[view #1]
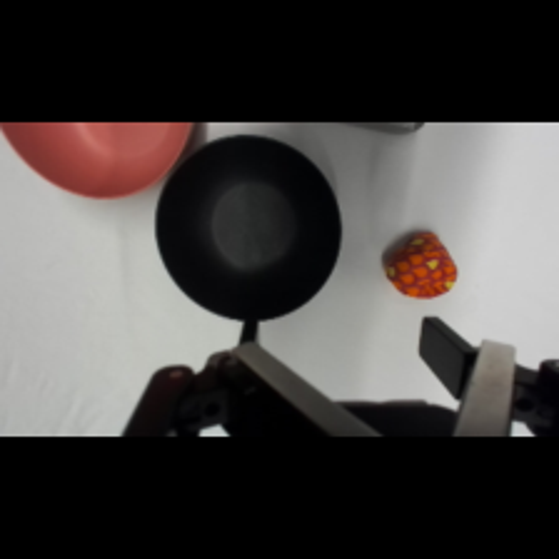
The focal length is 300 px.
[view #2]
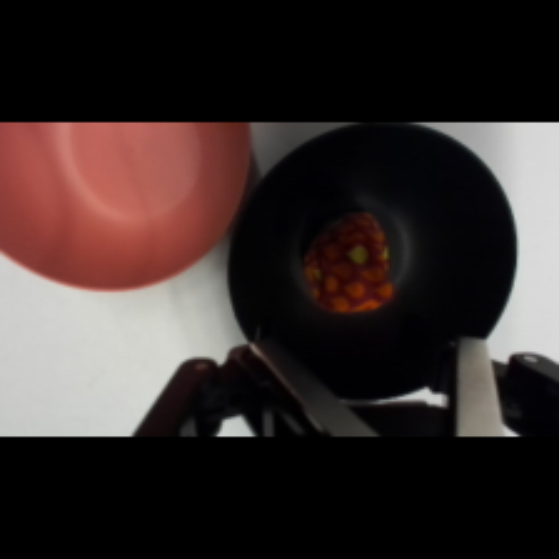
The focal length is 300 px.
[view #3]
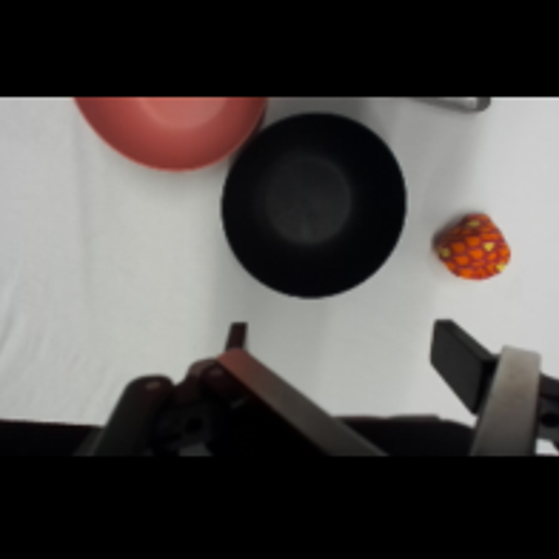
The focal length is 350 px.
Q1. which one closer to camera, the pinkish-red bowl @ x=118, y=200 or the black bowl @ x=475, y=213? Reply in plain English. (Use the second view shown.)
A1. Of the pinkish-red bowl @ x=118, y=200 and the black bowl @ x=475, y=213, the lower depth value goes to the black bowl.

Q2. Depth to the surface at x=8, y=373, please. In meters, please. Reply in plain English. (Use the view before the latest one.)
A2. The distance between the lens and the surface at x=8, y=373 is 0.266m.

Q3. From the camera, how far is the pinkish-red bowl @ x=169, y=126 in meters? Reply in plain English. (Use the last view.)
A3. The range from the camera to the pinkish-red bowl @ x=169, y=126 is 0.355m.

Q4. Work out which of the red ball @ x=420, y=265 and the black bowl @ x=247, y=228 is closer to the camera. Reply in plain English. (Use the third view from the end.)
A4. For the red ball @ x=420, y=265 versus the black bowl @ x=247, y=228, closer to the camera is the red ball.

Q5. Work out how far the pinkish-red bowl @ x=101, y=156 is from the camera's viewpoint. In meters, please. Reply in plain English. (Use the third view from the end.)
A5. The pinkish-red bowl @ x=101, y=156 lies at roughly 0.320m from the camera.

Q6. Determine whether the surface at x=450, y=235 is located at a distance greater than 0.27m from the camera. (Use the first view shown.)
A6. Yep.

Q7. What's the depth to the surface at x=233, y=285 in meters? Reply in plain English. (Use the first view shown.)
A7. From where the picture was taken, the surface at x=233, y=285 is about 0.337m away.

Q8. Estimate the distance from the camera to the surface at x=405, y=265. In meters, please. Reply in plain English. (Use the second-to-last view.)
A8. The distance from the camera to the surface at x=405, y=265 comes out to 0.238m.

